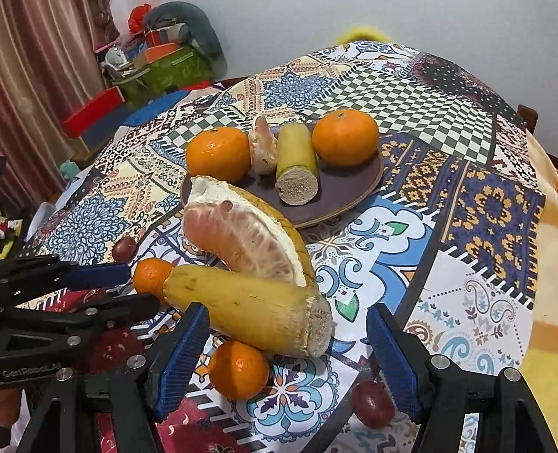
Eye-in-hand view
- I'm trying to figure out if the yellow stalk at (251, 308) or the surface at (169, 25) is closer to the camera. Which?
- Looks like the yellow stalk at (251, 308).
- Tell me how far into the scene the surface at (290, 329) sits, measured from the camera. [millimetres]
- Roughly 108 mm.
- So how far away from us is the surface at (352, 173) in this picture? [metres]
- Its depth is about 0.233 m.
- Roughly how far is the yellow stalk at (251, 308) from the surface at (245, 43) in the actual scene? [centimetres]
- I'd say 166.4 cm.
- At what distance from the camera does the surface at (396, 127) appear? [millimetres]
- 299 mm.
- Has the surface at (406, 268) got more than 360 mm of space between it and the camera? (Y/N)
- N.
